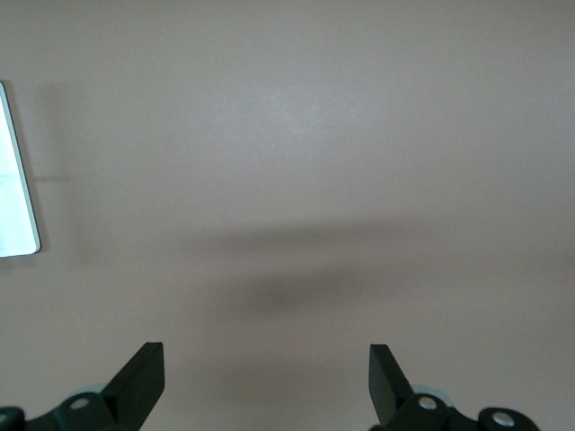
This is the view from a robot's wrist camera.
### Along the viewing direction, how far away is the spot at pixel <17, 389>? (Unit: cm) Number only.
53.4

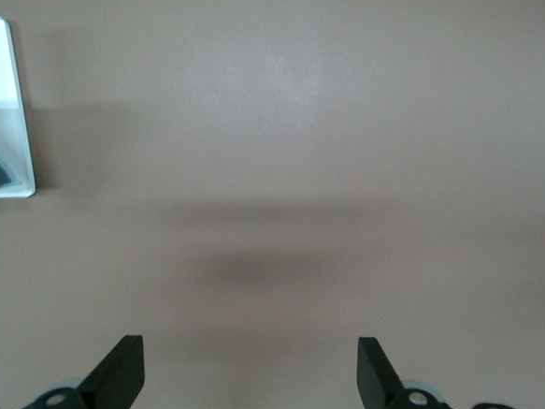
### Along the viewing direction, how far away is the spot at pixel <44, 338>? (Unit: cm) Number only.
57.5

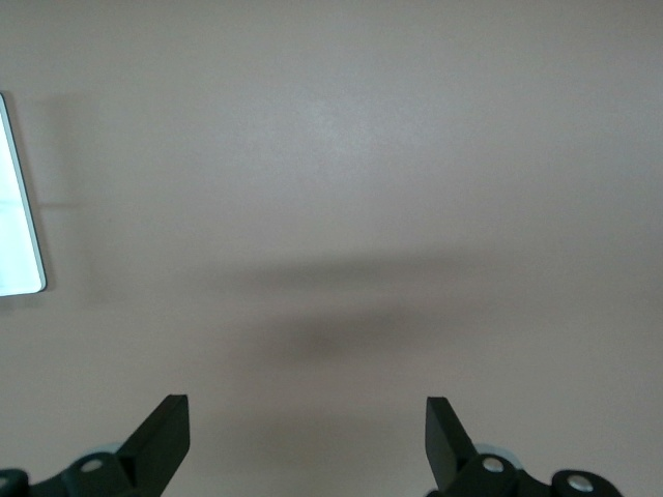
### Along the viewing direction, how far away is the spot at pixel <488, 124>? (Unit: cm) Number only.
45.1

